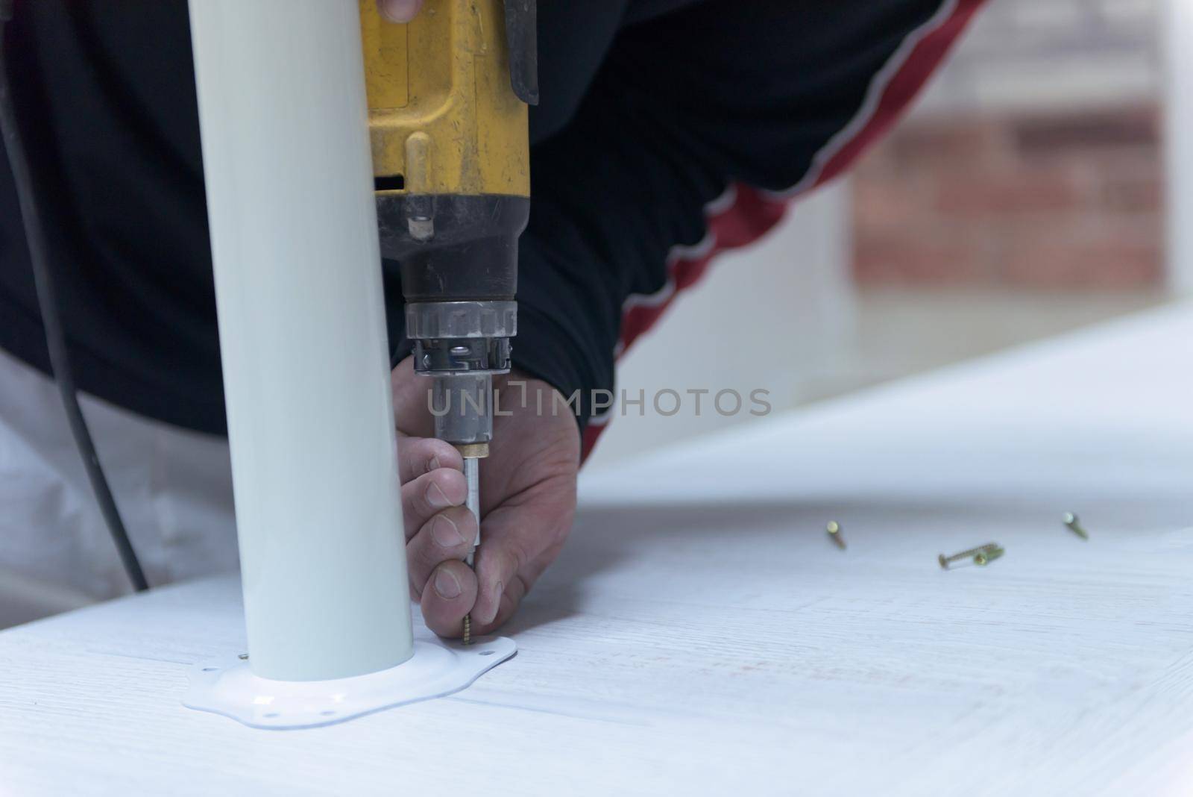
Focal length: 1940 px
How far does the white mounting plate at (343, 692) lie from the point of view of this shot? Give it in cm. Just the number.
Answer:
70.7
